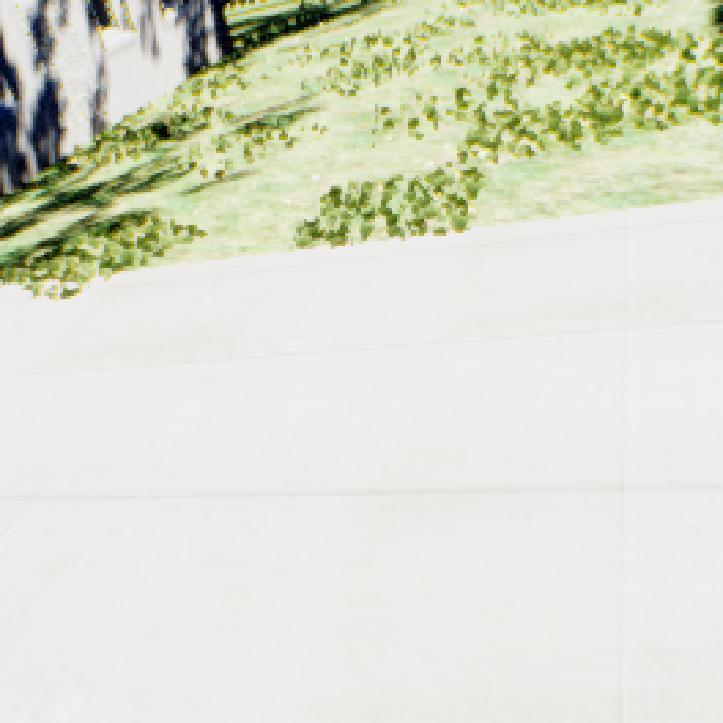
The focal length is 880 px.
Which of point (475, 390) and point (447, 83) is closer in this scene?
point (475, 390)

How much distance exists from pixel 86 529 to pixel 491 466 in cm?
187

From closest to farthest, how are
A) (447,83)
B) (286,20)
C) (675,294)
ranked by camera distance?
(675,294), (447,83), (286,20)

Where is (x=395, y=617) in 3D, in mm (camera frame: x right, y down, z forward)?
(121, 903, 3109)

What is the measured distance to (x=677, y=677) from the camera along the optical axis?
264 centimetres

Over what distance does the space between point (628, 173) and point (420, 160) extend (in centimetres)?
206

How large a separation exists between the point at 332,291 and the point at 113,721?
3.23m

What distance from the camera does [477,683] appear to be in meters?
2.79

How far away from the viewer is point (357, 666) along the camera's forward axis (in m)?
2.96

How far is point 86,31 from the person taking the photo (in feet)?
39.8

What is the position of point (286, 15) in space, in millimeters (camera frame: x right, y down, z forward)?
(-1658, -7641, 19202)

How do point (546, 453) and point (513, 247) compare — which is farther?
point (513, 247)

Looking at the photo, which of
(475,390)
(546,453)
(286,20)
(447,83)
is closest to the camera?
(546,453)

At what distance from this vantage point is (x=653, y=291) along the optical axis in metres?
4.68

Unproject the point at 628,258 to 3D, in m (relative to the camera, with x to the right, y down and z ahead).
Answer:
(1.54, -0.60, 5.08)

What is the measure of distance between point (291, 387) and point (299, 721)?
7.07 feet

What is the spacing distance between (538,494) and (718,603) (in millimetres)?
836

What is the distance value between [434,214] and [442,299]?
1375mm

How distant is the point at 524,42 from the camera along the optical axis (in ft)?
35.8

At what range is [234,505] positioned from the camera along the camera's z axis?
3.91 meters

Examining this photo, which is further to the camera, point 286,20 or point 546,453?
point 286,20

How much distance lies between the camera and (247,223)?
7.35 metres

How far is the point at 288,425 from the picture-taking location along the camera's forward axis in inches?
173
